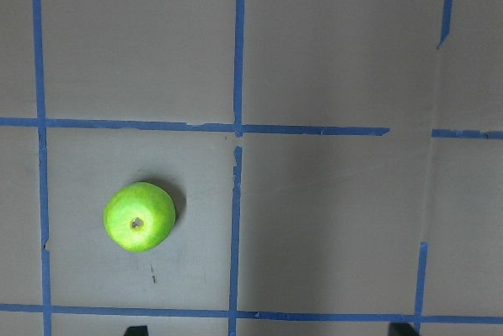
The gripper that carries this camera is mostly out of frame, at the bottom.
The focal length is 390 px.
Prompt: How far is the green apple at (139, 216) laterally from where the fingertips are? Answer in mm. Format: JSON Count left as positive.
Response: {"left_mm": 119}

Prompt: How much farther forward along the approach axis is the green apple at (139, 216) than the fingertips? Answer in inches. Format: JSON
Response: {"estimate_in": 10.4}

